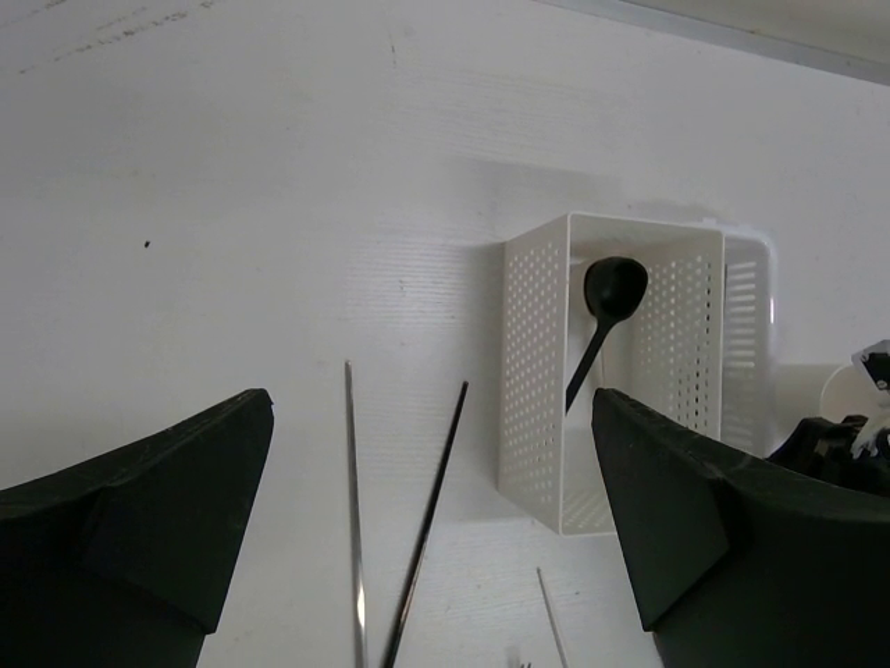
Does the basket at (693,354) appear somewhere other than right of the photo's centre?
Answer:
No
Moving the basket at (693,354) away from the photo's centre by pushing: which side is the pusher on, right or left?
Answer:
Left
